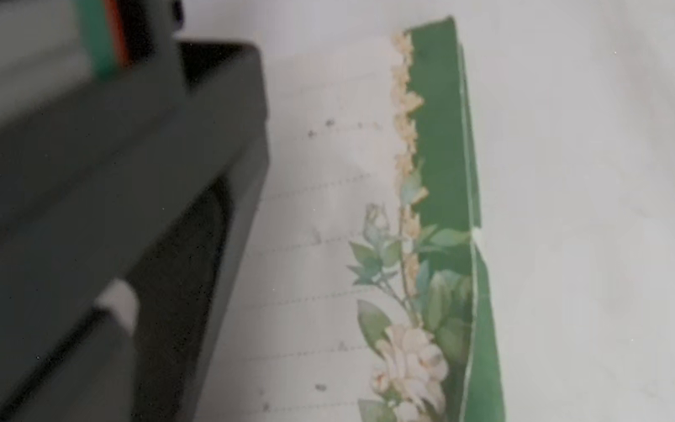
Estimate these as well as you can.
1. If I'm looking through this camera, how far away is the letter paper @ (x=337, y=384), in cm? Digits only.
10.5
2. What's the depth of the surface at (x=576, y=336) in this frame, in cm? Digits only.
9.4
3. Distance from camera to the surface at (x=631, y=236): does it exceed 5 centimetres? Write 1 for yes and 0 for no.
1
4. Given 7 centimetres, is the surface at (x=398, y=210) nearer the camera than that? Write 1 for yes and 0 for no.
0
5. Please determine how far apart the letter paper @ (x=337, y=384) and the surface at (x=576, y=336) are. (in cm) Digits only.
4.5
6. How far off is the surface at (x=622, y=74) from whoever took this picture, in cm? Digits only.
10.5
